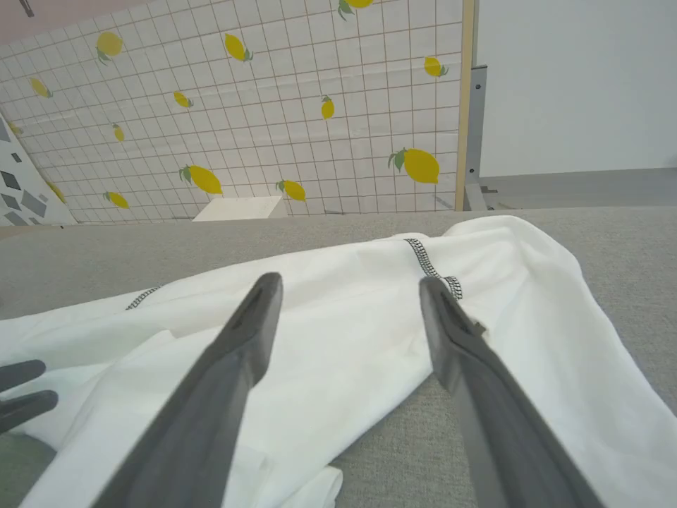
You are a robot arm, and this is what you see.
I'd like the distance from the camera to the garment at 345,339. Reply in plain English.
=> In this image, the depth of the garment at 345,339 is roughly 217 millimeters.
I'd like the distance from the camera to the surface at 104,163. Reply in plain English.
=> In this image, the depth of the surface at 104,163 is roughly 1019 millimeters.
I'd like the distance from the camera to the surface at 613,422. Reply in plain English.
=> In this image, the depth of the surface at 613,422 is roughly 158 millimeters.
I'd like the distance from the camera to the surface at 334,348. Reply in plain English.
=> In this image, the depth of the surface at 334,348 is roughly 212 millimeters.
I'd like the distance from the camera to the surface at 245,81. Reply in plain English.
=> In this image, the depth of the surface at 245,81 is roughly 790 millimeters.
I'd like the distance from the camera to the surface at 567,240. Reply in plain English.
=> In this image, the depth of the surface at 567,240 is roughly 286 millimeters.
